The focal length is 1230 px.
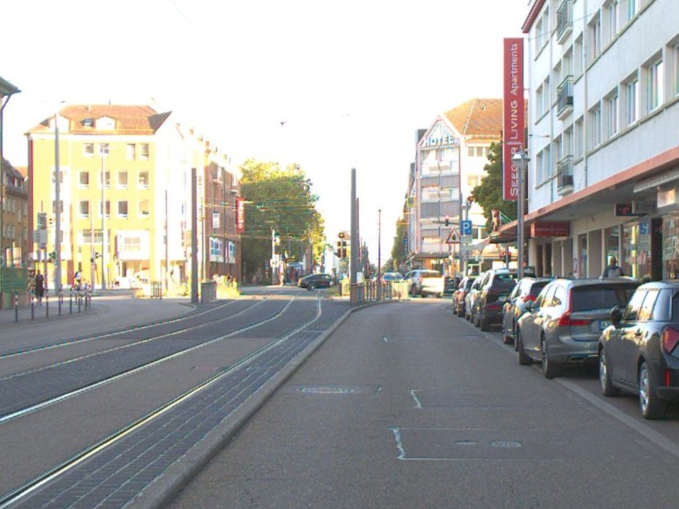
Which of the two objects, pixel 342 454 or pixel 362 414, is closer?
pixel 342 454

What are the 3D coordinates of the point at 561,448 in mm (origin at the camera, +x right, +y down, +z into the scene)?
(2000, 1666, 10965)

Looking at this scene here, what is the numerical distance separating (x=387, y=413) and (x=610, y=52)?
26365mm

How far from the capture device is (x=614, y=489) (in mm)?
8939

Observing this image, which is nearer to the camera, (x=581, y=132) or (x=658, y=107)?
(x=658, y=107)

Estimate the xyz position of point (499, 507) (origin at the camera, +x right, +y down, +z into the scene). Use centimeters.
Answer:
(108, 162, 822)

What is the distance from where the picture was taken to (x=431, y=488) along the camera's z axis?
8.85 meters

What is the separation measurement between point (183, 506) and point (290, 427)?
425 centimetres

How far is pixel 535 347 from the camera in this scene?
20.2 m

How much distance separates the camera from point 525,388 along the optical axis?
16.8 meters

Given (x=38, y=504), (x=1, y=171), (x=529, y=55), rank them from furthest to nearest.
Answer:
(x=529, y=55)
(x=1, y=171)
(x=38, y=504)

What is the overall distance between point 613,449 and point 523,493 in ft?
7.95

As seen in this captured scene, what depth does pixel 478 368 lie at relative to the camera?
67.3ft

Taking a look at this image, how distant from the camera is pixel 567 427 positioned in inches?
493

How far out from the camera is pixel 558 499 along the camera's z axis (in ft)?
28.0

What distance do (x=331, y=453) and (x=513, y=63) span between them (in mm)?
50584

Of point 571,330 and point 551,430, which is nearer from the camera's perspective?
point 551,430

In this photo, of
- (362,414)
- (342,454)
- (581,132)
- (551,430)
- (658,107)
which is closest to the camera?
(342,454)

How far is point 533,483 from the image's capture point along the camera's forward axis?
911 centimetres

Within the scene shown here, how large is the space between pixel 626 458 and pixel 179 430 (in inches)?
163

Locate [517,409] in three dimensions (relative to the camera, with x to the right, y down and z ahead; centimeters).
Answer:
(208, 173, 1427)

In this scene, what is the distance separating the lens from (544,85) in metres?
53.9

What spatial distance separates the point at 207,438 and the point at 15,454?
171 cm
